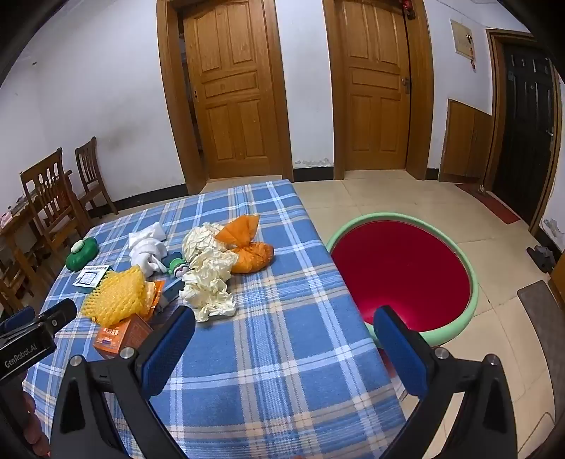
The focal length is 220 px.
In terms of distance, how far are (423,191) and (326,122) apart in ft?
3.363

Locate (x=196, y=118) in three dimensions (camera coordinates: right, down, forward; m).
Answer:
(-0.866, -1.267, 1.768)

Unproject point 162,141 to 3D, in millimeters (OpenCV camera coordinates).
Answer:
(-1067, -926, 1544)

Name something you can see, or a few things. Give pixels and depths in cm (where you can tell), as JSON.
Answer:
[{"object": "round bin", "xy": [473, 282]}, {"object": "orange bag", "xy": [247, 251], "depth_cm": 25.4}]

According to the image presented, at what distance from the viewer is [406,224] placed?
34.3 cm

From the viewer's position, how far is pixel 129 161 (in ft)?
5.284

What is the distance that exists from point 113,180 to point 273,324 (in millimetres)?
2453

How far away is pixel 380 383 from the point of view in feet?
0.447

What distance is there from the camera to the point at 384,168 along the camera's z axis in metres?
1.988

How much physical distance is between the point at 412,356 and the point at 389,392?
0.105m

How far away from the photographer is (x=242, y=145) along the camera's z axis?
6.151 ft

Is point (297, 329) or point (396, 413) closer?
point (396, 413)

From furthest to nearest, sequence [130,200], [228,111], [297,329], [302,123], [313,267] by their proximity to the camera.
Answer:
1. [130,200]
2. [228,111]
3. [302,123]
4. [313,267]
5. [297,329]

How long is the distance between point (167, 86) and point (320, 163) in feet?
4.881

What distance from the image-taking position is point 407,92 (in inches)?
57.42

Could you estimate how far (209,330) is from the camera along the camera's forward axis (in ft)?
0.646

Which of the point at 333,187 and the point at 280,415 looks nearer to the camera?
the point at 280,415

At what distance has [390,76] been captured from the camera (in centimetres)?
136.8
